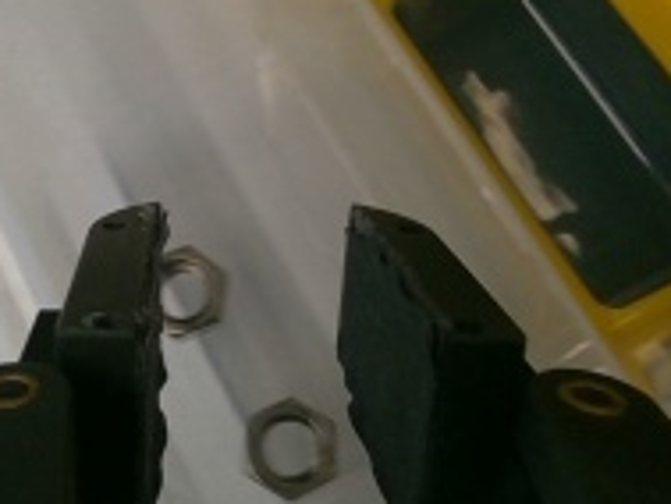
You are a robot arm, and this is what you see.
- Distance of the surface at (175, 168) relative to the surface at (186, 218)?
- 0.6 inches
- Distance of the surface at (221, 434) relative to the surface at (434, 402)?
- 5.8 inches
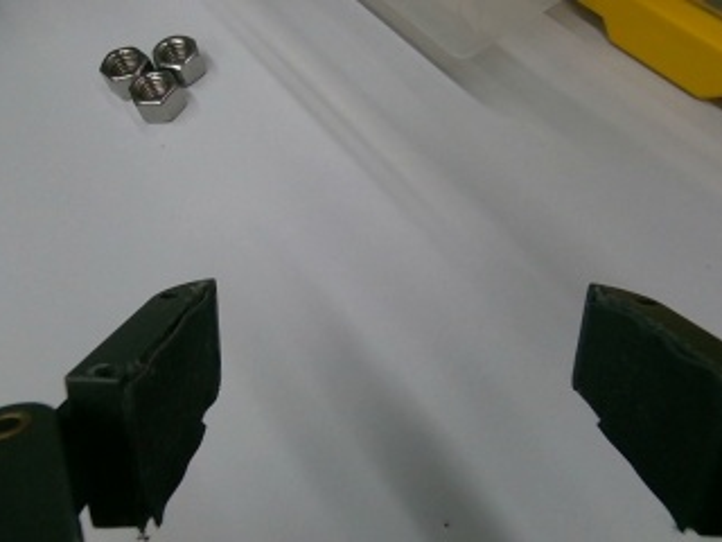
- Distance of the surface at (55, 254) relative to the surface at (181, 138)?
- 2.9 inches
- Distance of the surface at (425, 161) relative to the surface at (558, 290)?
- 3.0 inches
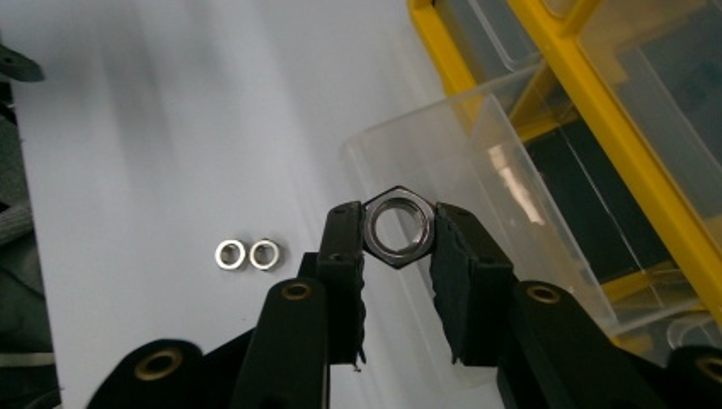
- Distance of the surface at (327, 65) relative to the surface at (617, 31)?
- 8.4 inches
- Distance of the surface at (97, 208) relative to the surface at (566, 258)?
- 12.7 inches
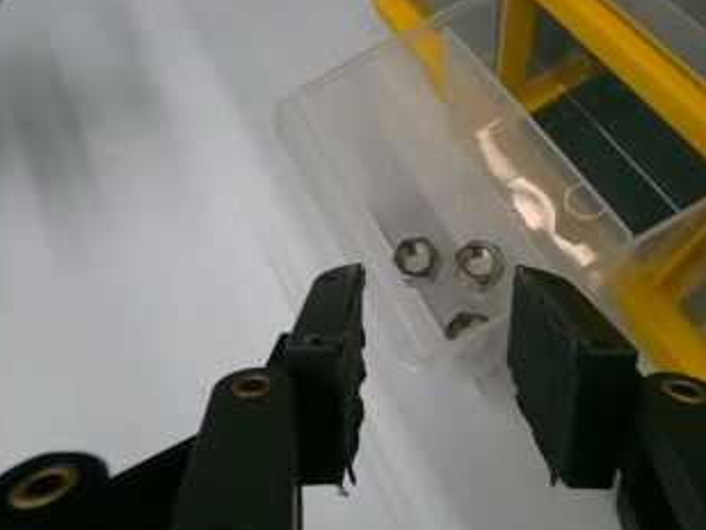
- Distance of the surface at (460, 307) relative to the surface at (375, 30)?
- 8.3 inches
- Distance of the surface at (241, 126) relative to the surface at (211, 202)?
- 2.3 inches
